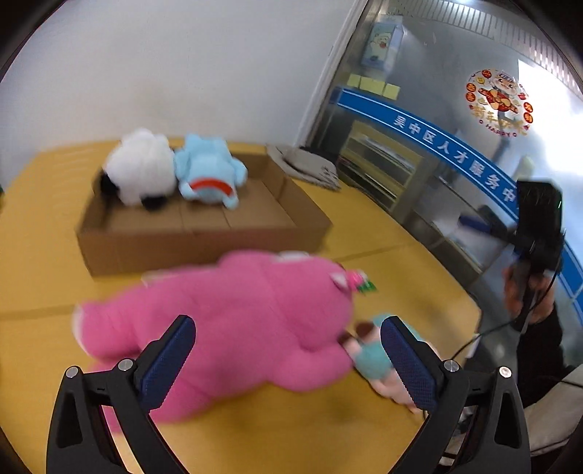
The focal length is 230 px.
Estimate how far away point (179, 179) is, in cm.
41.1
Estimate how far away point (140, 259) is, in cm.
27.4
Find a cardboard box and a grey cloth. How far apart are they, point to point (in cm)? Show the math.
Cardboard box: pixel (276, 216), depth ≈ 53.2 cm
Grey cloth: pixel (302, 165), depth ≈ 82.5 cm
Difference across the image ≈ 26.0 cm
Depth difference = 82.5 - 53.2 = 29.3 cm
Distance = √(difference across the image² + depth difference²) = √(26.0² + 29.3²) = 39.2 cm
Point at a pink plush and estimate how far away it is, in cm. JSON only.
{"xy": [270, 316], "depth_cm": 21.3}
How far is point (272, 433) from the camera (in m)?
0.19
